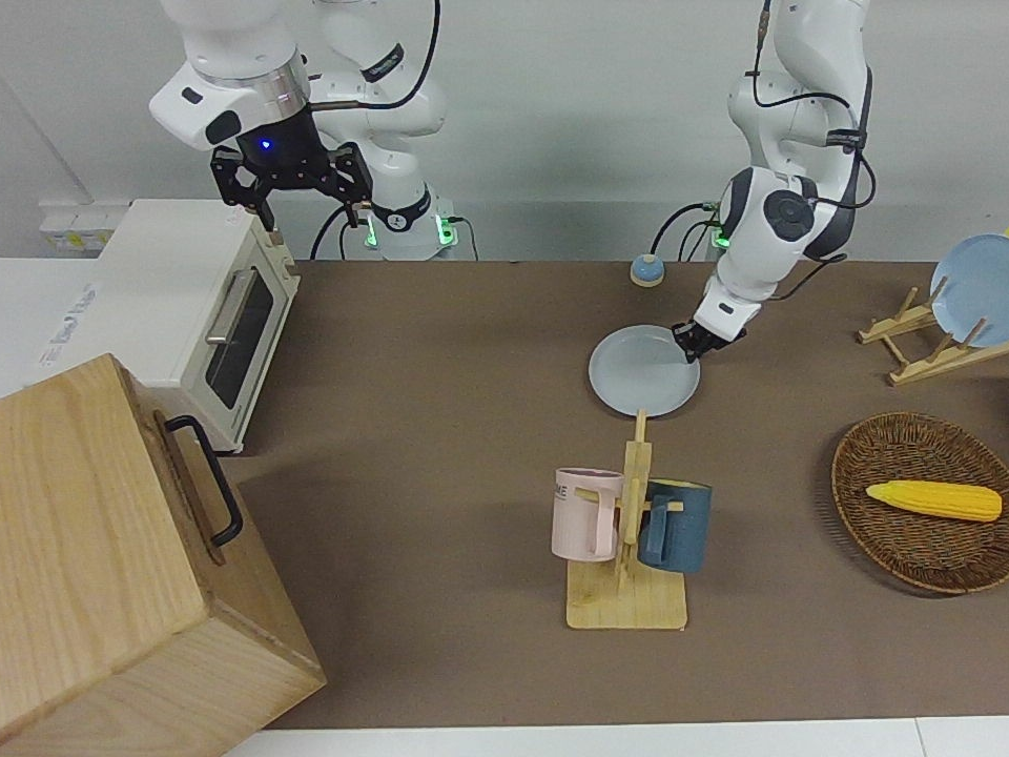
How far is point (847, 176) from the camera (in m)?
0.876
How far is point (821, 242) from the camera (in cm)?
89.0
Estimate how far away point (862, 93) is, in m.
0.848
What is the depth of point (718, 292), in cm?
89.7
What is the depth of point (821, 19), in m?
0.803
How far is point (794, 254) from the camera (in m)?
0.813
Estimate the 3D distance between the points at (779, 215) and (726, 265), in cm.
11.1
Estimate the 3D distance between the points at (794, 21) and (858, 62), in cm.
9.9
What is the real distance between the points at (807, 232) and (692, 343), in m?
0.302
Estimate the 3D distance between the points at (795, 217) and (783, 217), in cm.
1.6
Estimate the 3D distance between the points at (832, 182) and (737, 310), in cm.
21.9
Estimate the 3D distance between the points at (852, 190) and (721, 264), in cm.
20.2
